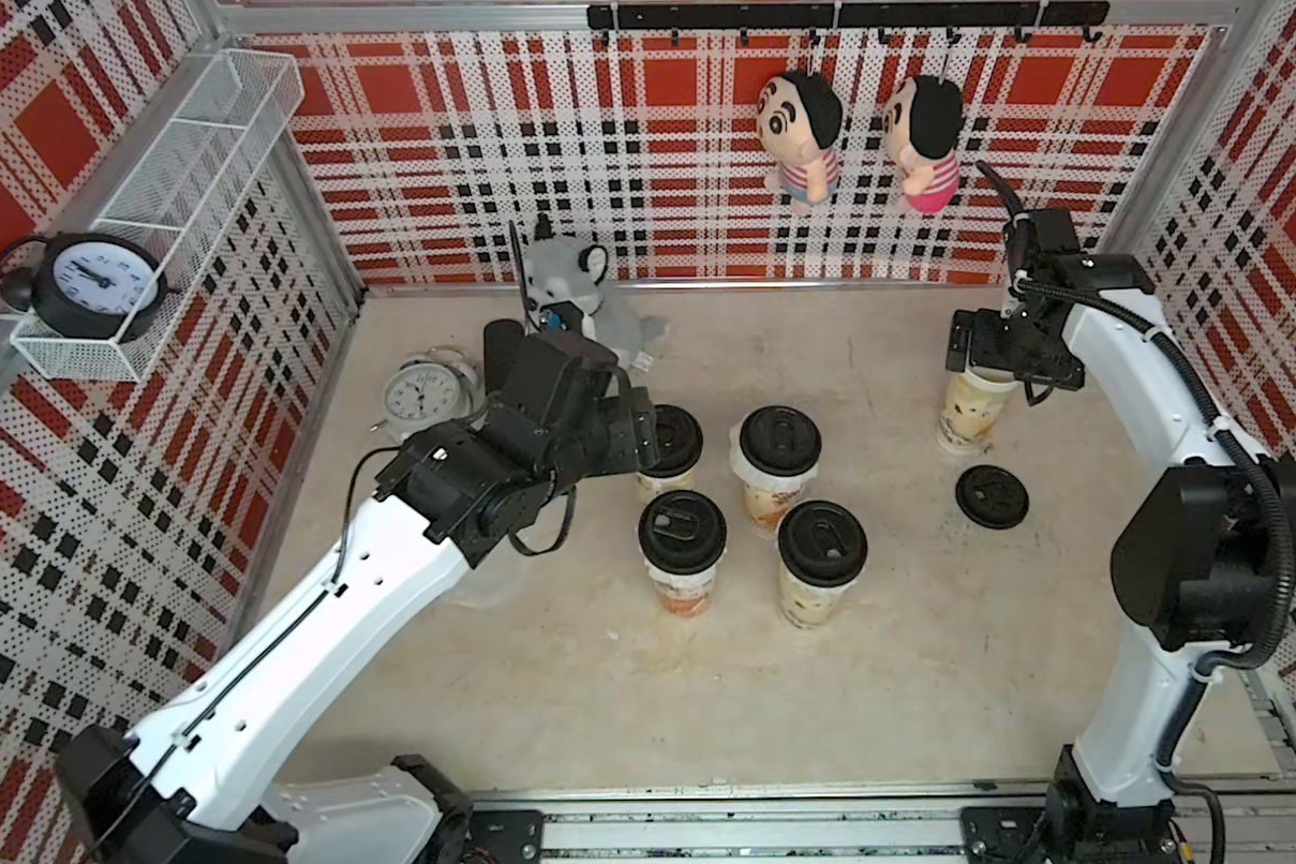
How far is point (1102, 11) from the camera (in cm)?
90.5
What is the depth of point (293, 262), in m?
1.126
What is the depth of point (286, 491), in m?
1.066
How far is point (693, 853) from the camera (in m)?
0.760
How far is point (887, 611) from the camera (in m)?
0.926
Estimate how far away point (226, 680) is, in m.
0.412
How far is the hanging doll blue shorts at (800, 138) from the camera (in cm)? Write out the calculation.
True size ≈ 16.7 cm
Opposite edges: (800, 69), (800, 208)
Size in the image = 208 - 69 = 139 px
Focal length ≈ 790 px
Depth = focal length × true size / size in the image = 790 × 16.7 / 139 = 94.9 cm
